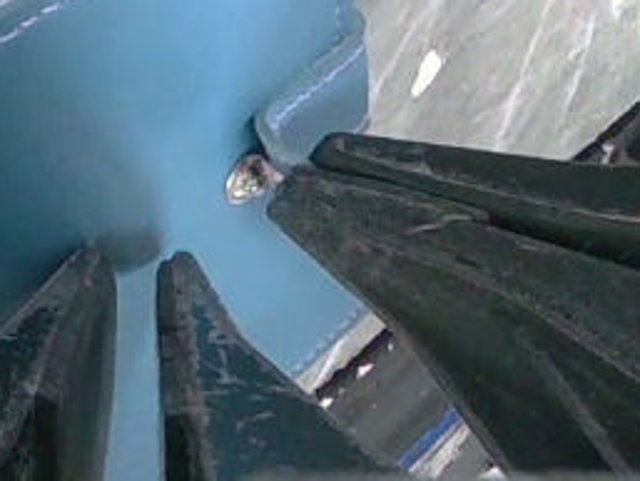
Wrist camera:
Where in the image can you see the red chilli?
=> Not visible.
Could you work out the distance between the point at (75, 414) and the teal card holder located at (118, 58) (cm)? Roughly is fine. Digits only.
=> 4
